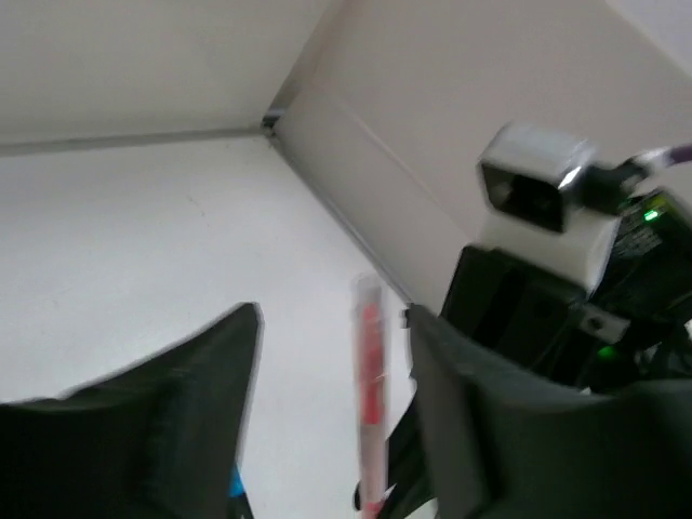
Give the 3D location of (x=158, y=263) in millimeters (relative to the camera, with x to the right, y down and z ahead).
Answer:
(-250, -3, 553)

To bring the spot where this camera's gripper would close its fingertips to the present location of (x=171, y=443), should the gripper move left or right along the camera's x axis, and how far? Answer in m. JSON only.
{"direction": "left", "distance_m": 0.026}

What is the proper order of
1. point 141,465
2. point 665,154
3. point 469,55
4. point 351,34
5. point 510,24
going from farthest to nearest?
point 351,34, point 469,55, point 510,24, point 665,154, point 141,465

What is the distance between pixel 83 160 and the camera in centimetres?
58.3

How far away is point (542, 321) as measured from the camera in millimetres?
181

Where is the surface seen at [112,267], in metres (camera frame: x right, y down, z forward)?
(-0.289, 0.002, 0.514)

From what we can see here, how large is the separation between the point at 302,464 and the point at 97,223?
396mm

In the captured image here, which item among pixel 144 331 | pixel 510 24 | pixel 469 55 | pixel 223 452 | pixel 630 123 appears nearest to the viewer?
pixel 223 452

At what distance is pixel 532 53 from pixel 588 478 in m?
0.746

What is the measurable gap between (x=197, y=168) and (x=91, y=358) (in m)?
0.373

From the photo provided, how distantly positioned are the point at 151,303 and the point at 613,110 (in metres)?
0.694

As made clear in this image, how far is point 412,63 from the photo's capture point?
0.758 m

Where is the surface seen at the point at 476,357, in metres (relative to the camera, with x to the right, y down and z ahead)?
(0.028, 0.020, 0.093)

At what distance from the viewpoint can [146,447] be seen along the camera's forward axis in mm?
67

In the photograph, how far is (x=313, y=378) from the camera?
0.586m

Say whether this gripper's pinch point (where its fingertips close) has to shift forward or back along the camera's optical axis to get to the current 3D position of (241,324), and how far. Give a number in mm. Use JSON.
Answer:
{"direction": "back", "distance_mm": 26}

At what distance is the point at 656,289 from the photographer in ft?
0.731

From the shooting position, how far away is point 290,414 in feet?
1.752

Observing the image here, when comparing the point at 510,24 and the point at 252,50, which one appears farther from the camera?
the point at 252,50

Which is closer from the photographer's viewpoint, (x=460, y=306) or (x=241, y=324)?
(x=241, y=324)

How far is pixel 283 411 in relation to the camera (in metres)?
0.531

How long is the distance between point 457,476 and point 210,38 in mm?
697

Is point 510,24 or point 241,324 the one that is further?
point 510,24

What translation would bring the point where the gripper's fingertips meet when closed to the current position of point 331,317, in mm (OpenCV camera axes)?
(-22, 66, 527)

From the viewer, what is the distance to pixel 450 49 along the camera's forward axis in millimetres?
713

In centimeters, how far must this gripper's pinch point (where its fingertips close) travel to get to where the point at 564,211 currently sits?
11.1

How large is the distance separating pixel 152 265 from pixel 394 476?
47.2cm
